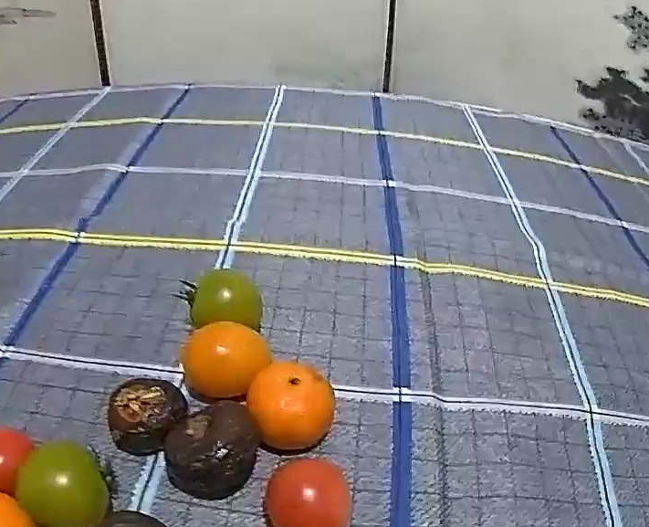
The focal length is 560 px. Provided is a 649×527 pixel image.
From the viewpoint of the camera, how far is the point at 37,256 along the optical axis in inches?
13.26

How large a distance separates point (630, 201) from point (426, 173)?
207mm

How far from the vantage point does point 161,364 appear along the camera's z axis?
0.877 ft

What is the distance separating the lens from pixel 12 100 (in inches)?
24.42

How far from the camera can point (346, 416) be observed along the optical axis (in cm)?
25.0

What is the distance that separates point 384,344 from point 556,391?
0.10 m

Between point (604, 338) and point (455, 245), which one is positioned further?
point (455, 245)

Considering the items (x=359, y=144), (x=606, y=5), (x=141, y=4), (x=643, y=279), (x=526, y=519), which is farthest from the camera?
(x=141, y=4)

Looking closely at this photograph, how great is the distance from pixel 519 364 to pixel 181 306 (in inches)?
7.44

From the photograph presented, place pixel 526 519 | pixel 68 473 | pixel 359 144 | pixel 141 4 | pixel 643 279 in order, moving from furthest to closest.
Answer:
pixel 141 4 → pixel 359 144 → pixel 643 279 → pixel 526 519 → pixel 68 473

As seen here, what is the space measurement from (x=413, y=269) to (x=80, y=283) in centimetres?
20.4

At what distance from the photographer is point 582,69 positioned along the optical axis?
819 millimetres

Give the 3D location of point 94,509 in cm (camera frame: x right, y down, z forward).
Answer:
(-8.3, 8.8, 17.8)

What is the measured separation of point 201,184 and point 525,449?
0.976ft

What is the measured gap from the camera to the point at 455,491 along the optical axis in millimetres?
222

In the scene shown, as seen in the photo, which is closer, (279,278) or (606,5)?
(279,278)

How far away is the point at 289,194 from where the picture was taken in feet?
1.36

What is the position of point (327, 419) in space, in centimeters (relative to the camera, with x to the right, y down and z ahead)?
(0.2, 6.4, 22.7)

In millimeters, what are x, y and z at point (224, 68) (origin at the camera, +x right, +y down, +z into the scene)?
(-164, -350, 945)

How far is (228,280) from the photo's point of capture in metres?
0.27

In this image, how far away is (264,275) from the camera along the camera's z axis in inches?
13.05

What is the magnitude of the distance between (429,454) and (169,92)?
51.4 cm

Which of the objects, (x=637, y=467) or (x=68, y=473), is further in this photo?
(x=637, y=467)
